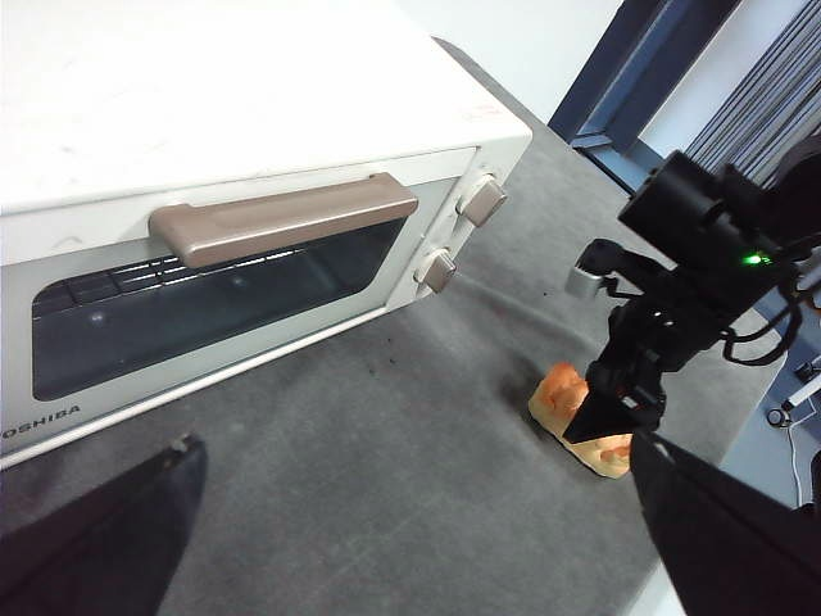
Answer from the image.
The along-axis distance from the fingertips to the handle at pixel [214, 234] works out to 12.2 cm.
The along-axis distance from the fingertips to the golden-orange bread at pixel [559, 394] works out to 33.6 cm.
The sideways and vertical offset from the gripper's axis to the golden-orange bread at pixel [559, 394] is 11.8 cm right and 17.2 cm down.
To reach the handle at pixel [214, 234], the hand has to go left.
